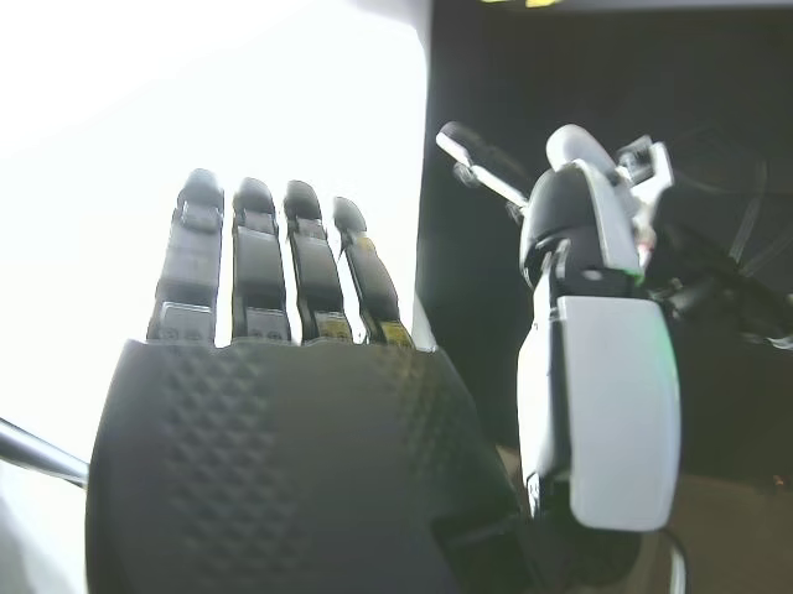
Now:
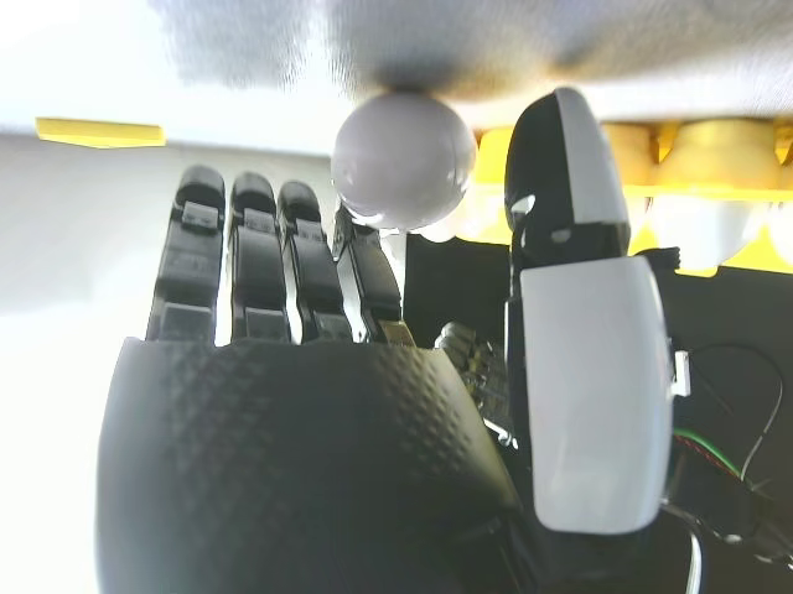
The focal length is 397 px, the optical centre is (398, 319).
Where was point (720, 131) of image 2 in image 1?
out of view
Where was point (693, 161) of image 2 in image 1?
out of view
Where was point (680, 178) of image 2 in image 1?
out of view
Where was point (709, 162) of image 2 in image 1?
out of view
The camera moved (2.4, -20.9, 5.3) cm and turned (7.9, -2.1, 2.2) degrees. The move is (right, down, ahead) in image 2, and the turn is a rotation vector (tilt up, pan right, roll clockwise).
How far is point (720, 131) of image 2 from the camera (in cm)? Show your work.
Same point in image 1: out of view, so can't triangulate
Estimated depth ~ 12.0 cm
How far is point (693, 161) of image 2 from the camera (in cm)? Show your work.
Same point in image 1: out of view, so can't triangulate
Estimated depth ~ 12.7 cm
